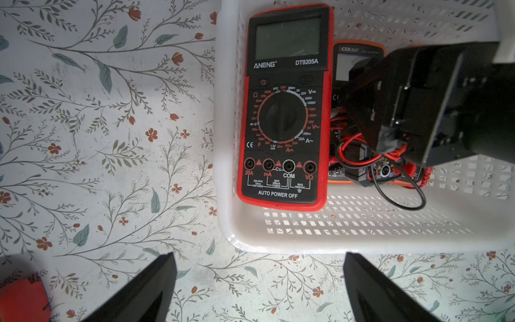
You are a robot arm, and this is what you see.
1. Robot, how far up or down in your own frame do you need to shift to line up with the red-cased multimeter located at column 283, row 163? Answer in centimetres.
1.0 cm up
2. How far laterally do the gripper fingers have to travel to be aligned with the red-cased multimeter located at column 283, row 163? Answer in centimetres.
2.4 cm to the right
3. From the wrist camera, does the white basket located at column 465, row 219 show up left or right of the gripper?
right
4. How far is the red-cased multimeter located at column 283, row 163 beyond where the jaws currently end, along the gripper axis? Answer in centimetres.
8.5 cm
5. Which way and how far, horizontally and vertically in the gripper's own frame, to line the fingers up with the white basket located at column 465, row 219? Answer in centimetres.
28.3 cm to the right, then 8.9 cm down
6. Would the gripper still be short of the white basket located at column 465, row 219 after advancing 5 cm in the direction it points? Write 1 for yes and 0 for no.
1
